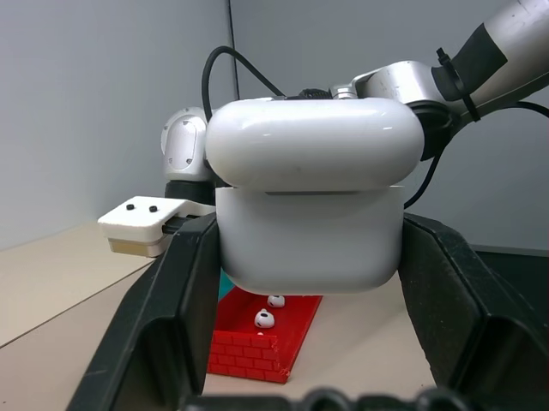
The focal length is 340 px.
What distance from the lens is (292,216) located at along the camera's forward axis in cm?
8.6

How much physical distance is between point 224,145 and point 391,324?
26.7 centimetres

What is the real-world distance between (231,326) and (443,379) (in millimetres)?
253

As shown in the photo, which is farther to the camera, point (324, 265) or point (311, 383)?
point (311, 383)

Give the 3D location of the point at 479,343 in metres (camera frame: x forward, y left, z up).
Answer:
(0.060, -0.037, -0.025)

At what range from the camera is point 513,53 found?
243 millimetres

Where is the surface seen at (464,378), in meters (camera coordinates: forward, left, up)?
(0.064, -0.037, -0.033)

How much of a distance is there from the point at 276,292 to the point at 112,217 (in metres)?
0.173

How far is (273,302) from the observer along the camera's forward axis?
0.326 meters

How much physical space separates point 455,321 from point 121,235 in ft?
0.680

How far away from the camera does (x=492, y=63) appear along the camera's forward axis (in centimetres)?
25.1

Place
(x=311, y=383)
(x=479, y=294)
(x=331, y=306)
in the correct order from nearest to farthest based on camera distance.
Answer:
1. (x=479, y=294)
2. (x=311, y=383)
3. (x=331, y=306)

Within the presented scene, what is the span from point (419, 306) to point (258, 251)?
4.1 centimetres

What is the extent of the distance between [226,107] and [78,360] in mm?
289

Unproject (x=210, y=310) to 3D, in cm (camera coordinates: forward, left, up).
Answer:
(8.4, 1.6, -2.6)

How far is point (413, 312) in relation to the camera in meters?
0.084

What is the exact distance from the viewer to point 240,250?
88 mm

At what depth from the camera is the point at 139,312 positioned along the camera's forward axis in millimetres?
61

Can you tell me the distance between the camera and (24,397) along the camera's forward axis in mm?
236

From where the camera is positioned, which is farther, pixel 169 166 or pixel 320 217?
pixel 169 166

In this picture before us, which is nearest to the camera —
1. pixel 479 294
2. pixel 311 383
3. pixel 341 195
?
pixel 479 294

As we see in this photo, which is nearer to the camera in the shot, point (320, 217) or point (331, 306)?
point (320, 217)

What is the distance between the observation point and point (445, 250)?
70 millimetres
